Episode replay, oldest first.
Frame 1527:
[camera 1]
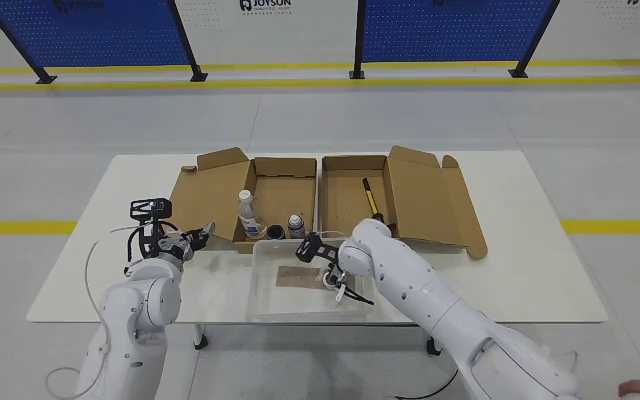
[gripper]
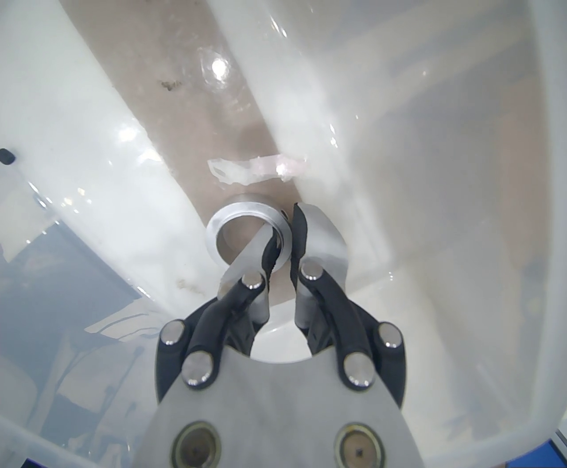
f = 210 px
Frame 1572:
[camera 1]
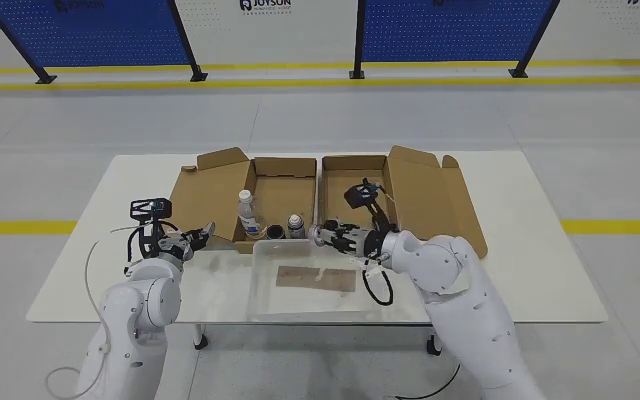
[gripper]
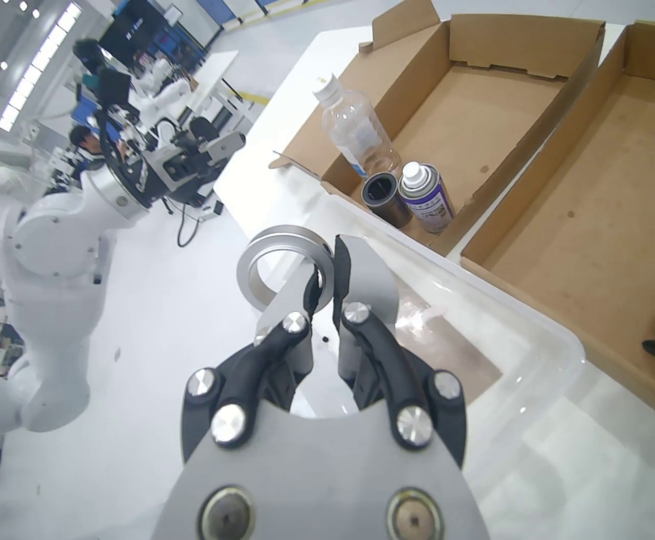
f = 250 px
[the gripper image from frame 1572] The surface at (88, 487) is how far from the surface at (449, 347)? 374.0 cm
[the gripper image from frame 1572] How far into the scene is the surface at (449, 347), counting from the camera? 27.4 cm
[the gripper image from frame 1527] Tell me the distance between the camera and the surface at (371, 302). 16.0 cm
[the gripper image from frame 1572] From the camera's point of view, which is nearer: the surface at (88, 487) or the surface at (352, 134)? the surface at (352, 134)
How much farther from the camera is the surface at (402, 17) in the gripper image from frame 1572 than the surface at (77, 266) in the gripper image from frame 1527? 27.0 cm
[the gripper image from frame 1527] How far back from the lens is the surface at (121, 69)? 9.1 cm
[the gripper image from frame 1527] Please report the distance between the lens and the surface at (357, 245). 13.5 cm
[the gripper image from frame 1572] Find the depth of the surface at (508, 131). 31.1 cm
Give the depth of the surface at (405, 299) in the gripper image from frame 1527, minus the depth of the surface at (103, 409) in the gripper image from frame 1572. -216.1 cm
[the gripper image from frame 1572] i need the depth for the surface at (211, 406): 6.4 cm
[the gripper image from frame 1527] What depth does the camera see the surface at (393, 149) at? 10.9 cm
